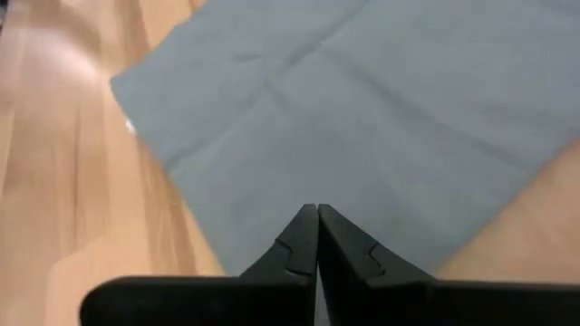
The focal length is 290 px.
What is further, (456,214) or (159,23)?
(159,23)

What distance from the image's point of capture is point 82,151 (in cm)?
20.5

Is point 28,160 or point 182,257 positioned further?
point 28,160

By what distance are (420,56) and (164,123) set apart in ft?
0.505

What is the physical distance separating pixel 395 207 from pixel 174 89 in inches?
6.30

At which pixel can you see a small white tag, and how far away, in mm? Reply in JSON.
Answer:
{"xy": [130, 127], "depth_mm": 198}

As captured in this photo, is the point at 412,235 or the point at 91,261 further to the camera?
the point at 91,261

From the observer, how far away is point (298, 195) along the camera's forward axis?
13.8 centimetres

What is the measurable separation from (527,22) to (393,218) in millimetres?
110

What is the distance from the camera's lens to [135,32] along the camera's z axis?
0.246m

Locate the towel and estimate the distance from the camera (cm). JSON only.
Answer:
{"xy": [317, 195], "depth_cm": 13.5}

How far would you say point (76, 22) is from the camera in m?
0.294

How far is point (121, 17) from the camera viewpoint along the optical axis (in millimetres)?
266

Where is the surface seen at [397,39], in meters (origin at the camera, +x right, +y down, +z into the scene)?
(0.056, -0.065, 0.154)

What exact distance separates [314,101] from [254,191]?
5.6cm

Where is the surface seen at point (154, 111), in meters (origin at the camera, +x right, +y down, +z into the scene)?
(-0.091, -0.035, 0.196)

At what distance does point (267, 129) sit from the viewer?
160 millimetres

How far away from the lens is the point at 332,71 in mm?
160

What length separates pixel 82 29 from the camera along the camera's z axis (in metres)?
0.282
